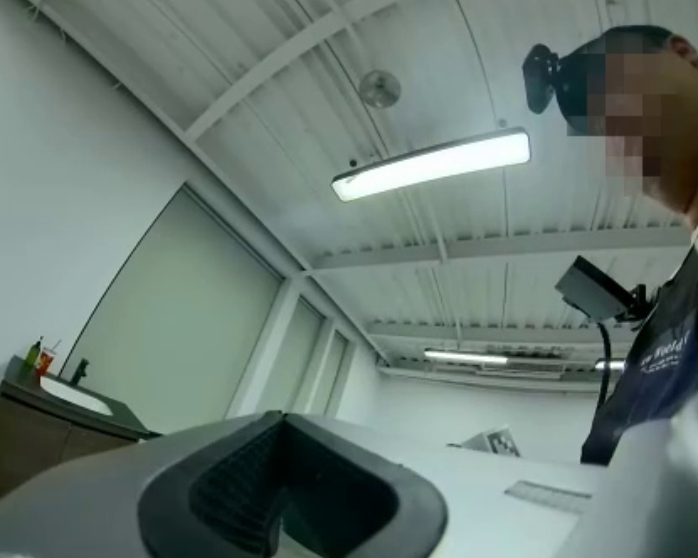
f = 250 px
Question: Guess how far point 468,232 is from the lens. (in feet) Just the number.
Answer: 7.5

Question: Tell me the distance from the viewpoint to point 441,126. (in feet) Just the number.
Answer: 5.1

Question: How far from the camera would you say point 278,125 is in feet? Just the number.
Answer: 5.6

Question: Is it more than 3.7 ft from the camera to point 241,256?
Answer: Yep.

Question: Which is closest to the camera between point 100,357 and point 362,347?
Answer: point 100,357

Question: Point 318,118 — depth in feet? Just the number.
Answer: 5.4

